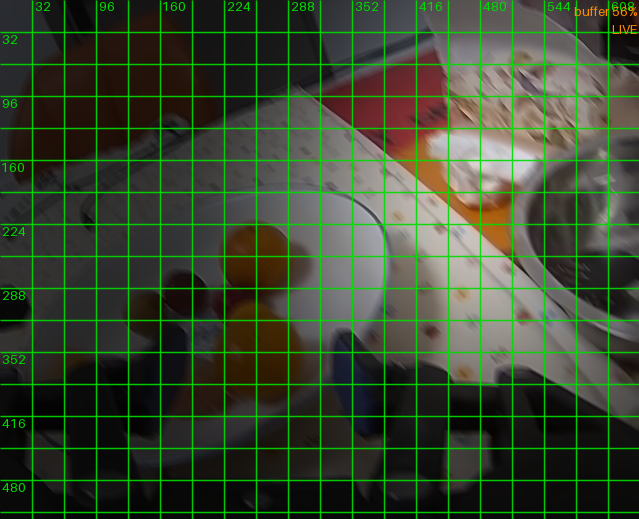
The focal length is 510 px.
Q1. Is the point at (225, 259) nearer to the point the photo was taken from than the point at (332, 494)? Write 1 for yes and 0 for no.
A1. 0

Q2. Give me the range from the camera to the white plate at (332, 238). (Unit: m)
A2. about 0.284 metres

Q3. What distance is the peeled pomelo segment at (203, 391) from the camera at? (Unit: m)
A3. about 0.223 metres

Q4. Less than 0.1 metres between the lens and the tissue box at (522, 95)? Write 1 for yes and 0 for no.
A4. 0

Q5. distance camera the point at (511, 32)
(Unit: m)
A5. about 0.291 metres

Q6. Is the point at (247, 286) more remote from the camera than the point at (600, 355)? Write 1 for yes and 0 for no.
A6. 1

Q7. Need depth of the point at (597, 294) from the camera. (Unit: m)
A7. about 0.210 metres

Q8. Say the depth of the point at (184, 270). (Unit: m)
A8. about 0.321 metres

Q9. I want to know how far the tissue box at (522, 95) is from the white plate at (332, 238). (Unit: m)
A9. about 0.158 metres

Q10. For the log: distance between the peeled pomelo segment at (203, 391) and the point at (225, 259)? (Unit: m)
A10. about 0.085 metres

